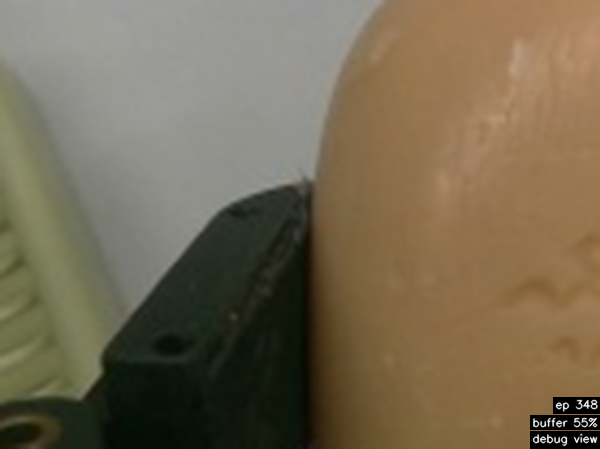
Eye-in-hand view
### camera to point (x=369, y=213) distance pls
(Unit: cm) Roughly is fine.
8

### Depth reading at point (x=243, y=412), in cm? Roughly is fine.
8

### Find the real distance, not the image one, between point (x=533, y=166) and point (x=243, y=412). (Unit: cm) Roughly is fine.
3

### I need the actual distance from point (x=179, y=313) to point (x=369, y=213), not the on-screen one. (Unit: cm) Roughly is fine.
2

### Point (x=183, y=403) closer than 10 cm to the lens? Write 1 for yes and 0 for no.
1

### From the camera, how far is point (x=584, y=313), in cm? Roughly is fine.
7

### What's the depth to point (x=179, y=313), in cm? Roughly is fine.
8

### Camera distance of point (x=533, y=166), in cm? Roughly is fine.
8

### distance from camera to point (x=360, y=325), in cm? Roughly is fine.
8

